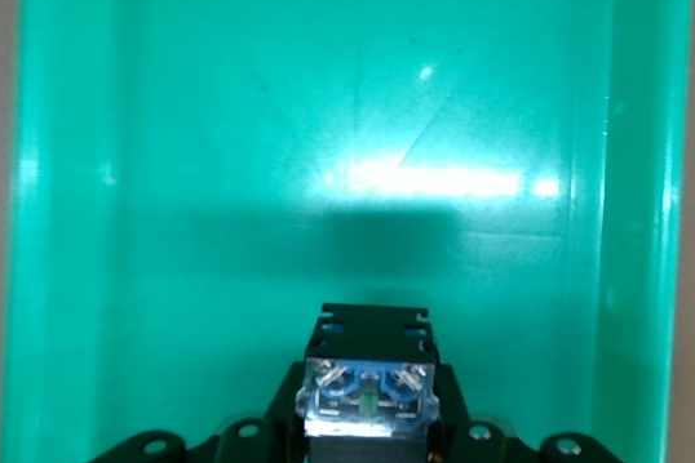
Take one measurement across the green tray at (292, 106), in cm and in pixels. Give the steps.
Actual size ≈ 24.9 cm
Edges: (13, 205), (678, 205)
Apparent size = 678 - 13 = 665 px
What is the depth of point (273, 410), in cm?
12.8
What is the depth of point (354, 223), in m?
0.21
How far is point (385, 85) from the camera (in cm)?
20.9
